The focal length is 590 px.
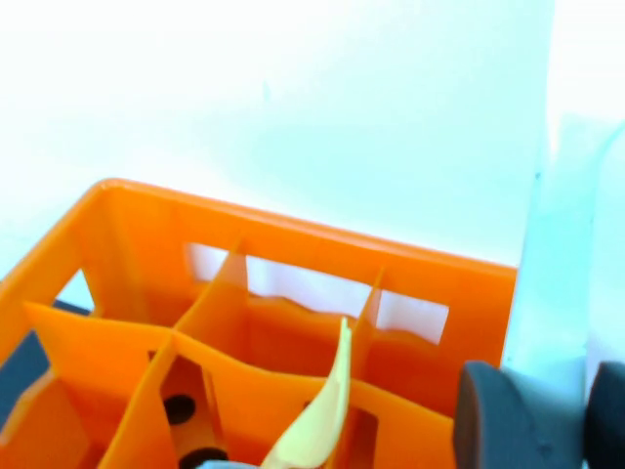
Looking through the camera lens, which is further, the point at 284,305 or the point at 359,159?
the point at 284,305

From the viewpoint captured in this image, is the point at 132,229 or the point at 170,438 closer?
the point at 170,438

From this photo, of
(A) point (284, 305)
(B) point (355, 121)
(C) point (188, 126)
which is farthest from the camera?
(A) point (284, 305)

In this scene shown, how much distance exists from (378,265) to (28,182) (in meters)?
0.19

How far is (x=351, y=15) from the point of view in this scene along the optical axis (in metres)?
0.20

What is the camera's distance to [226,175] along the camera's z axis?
10.22 inches

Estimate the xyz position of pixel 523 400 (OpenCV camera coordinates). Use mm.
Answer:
(36, 26, 100)

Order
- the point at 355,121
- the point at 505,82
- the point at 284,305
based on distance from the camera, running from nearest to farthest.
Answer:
the point at 505,82 → the point at 355,121 → the point at 284,305

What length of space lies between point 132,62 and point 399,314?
157 mm

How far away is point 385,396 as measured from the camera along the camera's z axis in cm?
20.4

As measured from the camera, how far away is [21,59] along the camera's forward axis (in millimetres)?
254

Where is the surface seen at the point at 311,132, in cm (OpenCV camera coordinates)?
(0.0, -4.5, 23.1)

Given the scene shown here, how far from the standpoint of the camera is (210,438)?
0.990ft

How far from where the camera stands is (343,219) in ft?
0.83

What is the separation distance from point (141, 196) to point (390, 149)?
0.11 meters

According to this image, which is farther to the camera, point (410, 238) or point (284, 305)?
point (284, 305)

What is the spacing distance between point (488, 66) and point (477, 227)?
6.5 cm

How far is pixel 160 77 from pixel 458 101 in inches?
4.61

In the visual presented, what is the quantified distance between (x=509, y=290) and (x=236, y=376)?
11.1 centimetres

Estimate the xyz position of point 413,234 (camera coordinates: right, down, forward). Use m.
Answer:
(0.043, -0.005, 0.246)

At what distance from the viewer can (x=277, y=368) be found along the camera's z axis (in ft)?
1.01

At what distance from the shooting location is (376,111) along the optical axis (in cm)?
21.6

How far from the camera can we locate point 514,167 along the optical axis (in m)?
0.21
